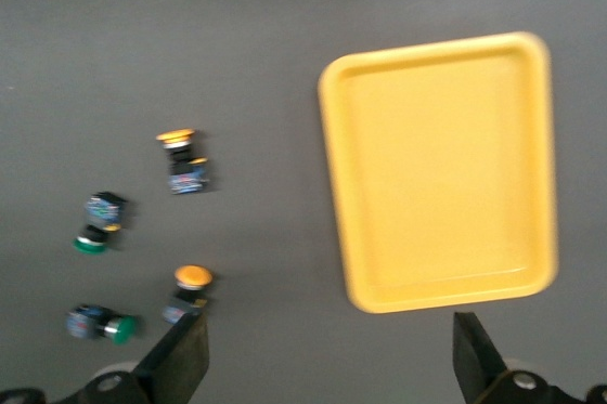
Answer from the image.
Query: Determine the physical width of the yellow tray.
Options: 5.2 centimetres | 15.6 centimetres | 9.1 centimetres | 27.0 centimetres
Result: 27.0 centimetres
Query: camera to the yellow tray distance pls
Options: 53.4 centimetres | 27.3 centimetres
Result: 53.4 centimetres
